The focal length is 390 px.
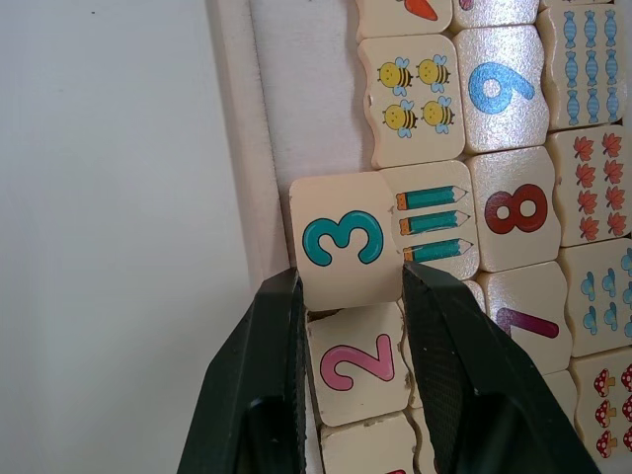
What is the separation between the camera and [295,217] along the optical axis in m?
0.103

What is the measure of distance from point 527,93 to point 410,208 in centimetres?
5.0

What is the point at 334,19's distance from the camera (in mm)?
106

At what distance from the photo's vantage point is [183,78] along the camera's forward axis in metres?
0.102

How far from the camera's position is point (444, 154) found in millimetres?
112

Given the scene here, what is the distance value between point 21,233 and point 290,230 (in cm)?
6.9

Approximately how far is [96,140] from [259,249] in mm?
51

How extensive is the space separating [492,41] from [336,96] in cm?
4.9

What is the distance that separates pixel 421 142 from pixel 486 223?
0.031 meters

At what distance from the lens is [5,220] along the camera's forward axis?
0.097 metres

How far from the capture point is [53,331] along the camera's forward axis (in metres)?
0.101

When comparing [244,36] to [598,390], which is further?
[598,390]

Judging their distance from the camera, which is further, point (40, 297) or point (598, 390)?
point (598, 390)

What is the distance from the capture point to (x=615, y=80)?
4.75 inches

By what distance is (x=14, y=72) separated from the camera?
0.313 ft

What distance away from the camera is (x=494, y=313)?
118 mm

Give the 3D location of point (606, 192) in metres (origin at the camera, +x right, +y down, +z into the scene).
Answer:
(0.092, -0.014, 0.122)

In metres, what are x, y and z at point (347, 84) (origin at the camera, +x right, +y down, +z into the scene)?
(0.008, -0.042, 0.108)

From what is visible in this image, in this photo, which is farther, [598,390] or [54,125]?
[598,390]

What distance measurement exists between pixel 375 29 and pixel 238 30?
0.038 meters

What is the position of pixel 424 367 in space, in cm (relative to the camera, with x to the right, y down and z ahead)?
(2.3, 2.9, 8.4)
